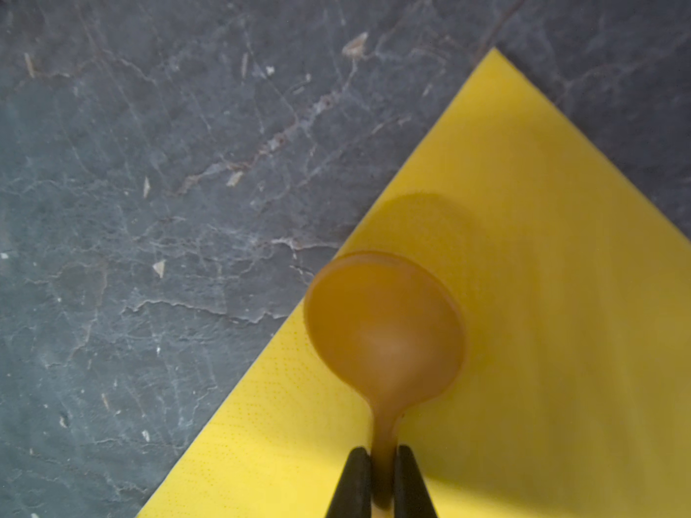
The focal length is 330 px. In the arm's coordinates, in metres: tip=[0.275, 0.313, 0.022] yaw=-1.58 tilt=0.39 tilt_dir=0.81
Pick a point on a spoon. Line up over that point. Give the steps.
Spoon: pixel (383, 332)
Spot straight below the gripper: (379, 470)
Error right in the picture: about 0.002 m
Error up in the picture: about 0.040 m
Picture right, in the arm's axes = (cos(yaw), sin(yaw)) = (cos(-1.58), sin(-1.58)) = (-0.009, -1.000)
Picture up, in the arm's axes = (-sin(yaw), cos(yaw)) = (1.000, -0.009)
Move = error right * picture right + error up * picture up = 0.002 * (-0.009, -1.000) + 0.040 * (1.000, -0.009) = (0.040, -0.002) m
Target = tip + move = (0.275, 0.313) + (0.040, -0.002) = (0.315, 0.311) m
Distance to move = sqrt(0.040^2 + (-0.002)^2) = 0.040 m
Lined up before the move (within 0.02 m)? 0.040 >= 0.02, so no
